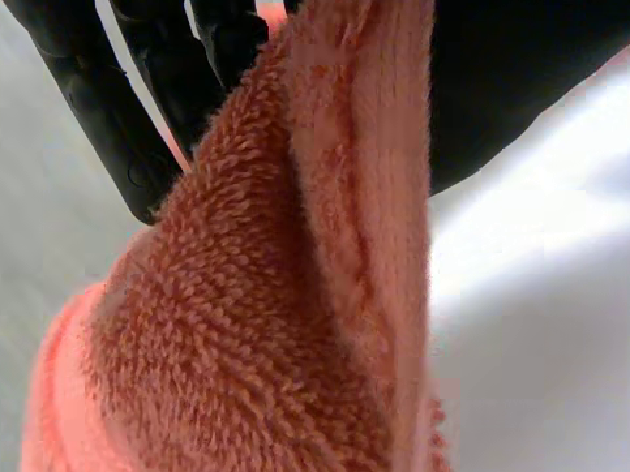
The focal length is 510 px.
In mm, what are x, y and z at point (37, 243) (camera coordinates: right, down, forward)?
(-293, 8, 526)

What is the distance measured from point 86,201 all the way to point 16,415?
0.764 ft

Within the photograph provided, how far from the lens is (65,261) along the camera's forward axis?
53.8cm

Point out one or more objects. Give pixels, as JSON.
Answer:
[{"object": "towel", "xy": [294, 330]}]

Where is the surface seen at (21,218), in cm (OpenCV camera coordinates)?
(-30.7, -1.8, 52.0)

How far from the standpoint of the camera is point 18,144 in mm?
518

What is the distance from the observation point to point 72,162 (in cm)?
53.8

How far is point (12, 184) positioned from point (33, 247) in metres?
0.069

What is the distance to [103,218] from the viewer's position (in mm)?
552

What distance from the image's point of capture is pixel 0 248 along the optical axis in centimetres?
51.3

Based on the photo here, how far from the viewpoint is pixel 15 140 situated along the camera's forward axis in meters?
0.516

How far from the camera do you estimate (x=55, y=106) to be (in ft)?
1.741

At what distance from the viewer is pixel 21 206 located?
520 millimetres
